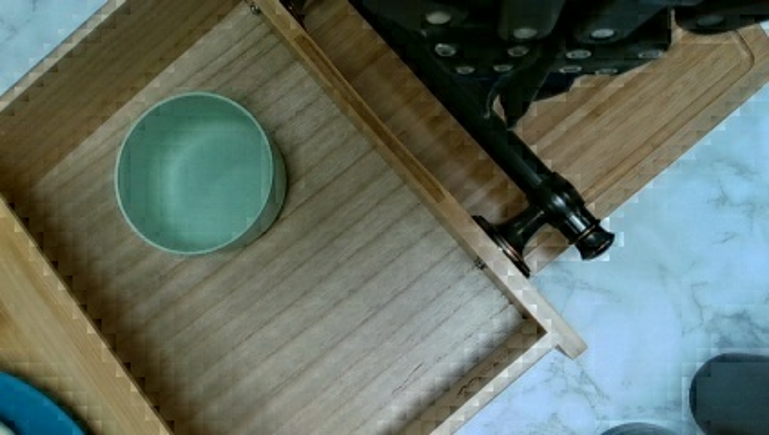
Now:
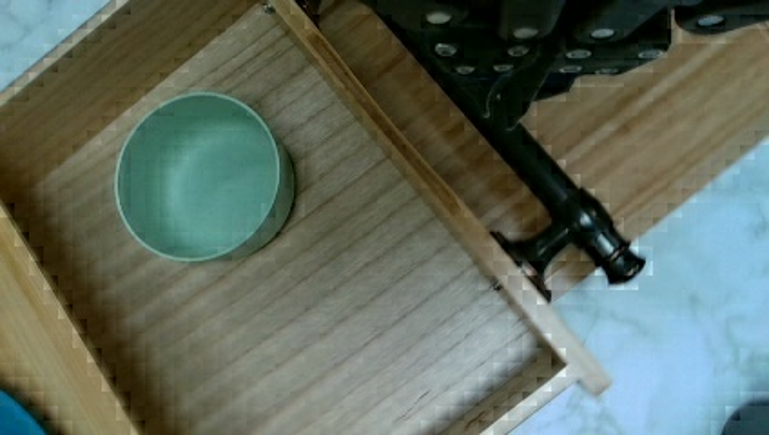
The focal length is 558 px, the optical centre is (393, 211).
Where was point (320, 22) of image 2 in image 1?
[304, 21]
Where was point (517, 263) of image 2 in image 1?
[499, 245]
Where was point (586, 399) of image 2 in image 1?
[567, 362]
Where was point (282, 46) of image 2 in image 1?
[267, 43]
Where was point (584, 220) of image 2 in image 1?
[558, 202]
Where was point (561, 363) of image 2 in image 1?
[542, 331]
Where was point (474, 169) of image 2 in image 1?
[455, 156]
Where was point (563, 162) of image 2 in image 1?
[535, 147]
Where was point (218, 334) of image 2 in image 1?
[221, 321]
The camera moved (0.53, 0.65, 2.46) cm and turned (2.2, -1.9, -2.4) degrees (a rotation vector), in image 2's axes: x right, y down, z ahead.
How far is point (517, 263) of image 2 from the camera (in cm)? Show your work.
In image 1: (499, 245)
Lens distortion: small
Corrected for the turn = (499, 245) rotated by (-2.2, 1.9, 2.4) degrees = (517, 272)
Shift in y = 272 - 263 = 9 px, too small to triangulate
Depth by eye ≈ 30.5 cm
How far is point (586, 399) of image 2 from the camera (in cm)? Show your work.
In image 1: (567, 362)
Lens distortion: small
Corrected for the turn = (567, 362) rotated by (-2.2, 1.9, 2.4) degrees = (583, 395)
Shift in y = 395 - 399 = -4 px, too small to triangulate
Depth by eye ≈ 39.3 cm
